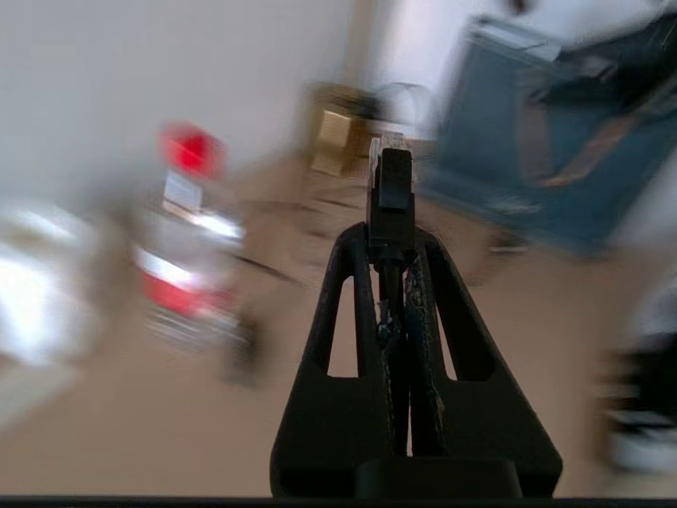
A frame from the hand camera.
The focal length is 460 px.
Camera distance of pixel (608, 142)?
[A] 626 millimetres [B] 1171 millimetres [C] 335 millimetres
A
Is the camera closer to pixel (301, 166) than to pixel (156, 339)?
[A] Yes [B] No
B
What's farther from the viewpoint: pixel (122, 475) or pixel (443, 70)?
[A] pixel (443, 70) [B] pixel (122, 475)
A
